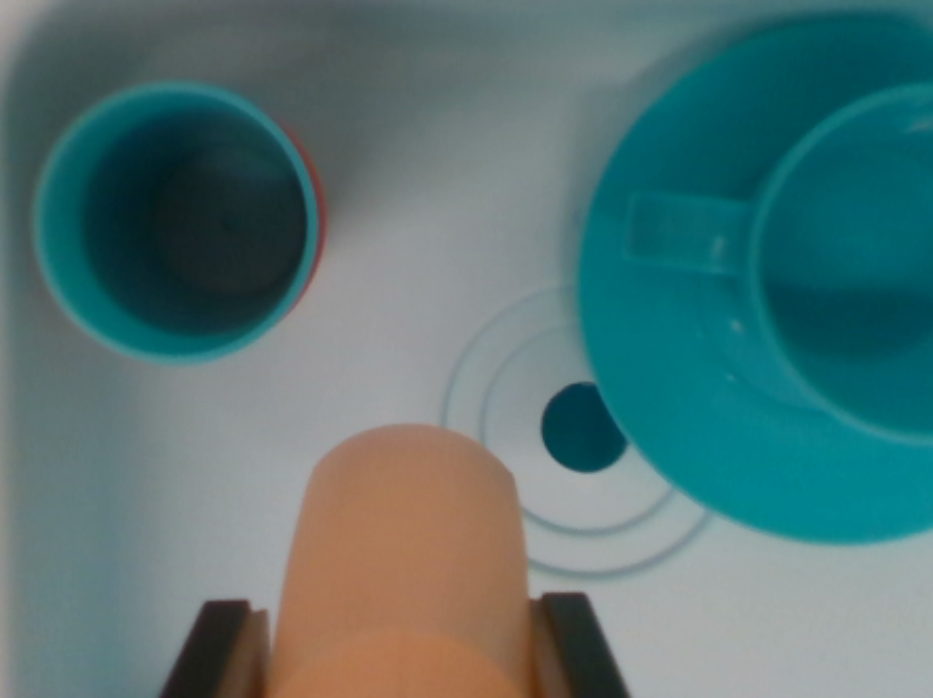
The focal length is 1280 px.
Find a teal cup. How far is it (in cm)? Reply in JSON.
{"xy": [178, 201], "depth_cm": 24.2}
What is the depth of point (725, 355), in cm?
24.9
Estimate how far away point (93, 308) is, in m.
0.193
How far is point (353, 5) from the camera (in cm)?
23.0
